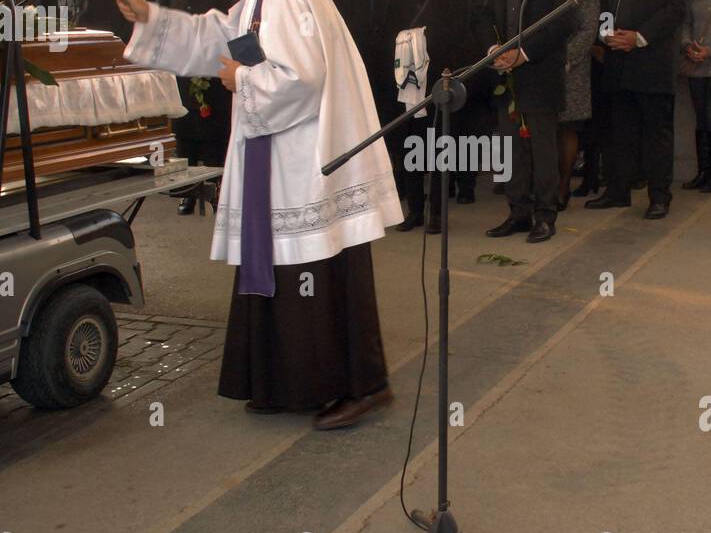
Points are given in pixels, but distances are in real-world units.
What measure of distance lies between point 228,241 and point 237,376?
0.59 meters

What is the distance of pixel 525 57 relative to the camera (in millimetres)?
7160

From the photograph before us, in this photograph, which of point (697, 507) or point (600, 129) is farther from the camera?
point (600, 129)

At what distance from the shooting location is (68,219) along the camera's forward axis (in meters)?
5.18

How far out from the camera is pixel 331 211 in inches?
185

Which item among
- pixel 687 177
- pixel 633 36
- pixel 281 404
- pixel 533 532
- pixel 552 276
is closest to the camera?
pixel 533 532

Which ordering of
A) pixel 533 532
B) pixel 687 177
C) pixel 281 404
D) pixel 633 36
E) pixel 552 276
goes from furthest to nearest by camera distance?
pixel 687 177 > pixel 633 36 > pixel 552 276 > pixel 281 404 > pixel 533 532

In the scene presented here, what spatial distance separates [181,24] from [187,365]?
1774 millimetres

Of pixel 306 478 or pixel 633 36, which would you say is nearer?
pixel 306 478

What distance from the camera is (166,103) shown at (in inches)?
238

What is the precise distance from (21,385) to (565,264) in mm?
3576

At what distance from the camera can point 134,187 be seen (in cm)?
560

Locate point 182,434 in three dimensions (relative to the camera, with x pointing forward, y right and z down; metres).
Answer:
(4.90, -0.71, 0.69)

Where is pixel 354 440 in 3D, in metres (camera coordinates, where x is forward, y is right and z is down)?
(4.78, 0.00, 0.71)

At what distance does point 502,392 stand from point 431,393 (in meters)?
0.32

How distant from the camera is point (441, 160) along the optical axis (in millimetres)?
3569

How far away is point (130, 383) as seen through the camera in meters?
5.54

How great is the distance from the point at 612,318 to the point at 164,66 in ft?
9.23

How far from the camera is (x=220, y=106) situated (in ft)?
27.9

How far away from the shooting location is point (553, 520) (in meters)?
3.99

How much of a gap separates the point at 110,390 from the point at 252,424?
2.72ft

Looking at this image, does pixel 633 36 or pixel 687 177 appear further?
pixel 687 177

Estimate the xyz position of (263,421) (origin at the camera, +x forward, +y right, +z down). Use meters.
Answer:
(5.02, -0.39, 0.66)
